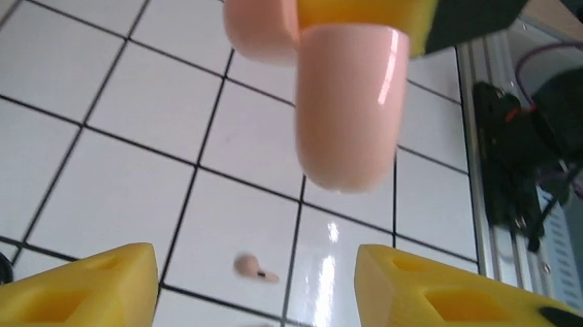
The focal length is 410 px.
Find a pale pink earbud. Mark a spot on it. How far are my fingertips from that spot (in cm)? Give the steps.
Where the fingertips would meet: at (256, 263), depth ≈ 9.4 cm
Pale pink earbud: at (247, 264), depth ≈ 32.6 cm
Forward = object depth − fingertip depth = 32.6 − 9.4 = 23.2 cm
Right of the fingertips ≈ -0.4 cm
Down from the fingertips ≈ 8.6 cm
Straight-line distance = √(forward² + right² + down²) = √(23.2² + (-0.4)² + 8.6²) = 24.7 cm
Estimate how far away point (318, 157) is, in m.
0.077
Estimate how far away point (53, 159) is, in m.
0.314
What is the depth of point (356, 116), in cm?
7.0
